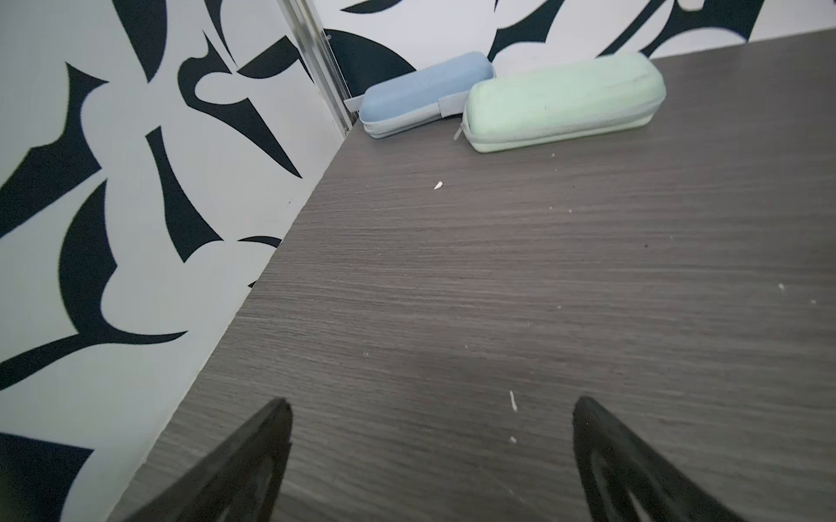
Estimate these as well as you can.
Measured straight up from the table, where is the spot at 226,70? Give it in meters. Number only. 0.118
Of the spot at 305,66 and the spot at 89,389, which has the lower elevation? spot at 89,389
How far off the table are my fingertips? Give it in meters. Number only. 0.072
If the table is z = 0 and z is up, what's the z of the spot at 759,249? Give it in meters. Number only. 0.000
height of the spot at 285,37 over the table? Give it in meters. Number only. 0.109
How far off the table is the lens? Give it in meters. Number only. 0.173
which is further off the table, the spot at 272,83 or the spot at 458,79 spot at 272,83
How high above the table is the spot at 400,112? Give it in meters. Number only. 0.020
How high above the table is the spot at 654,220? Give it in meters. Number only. 0.000
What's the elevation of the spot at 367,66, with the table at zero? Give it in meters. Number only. 0.038
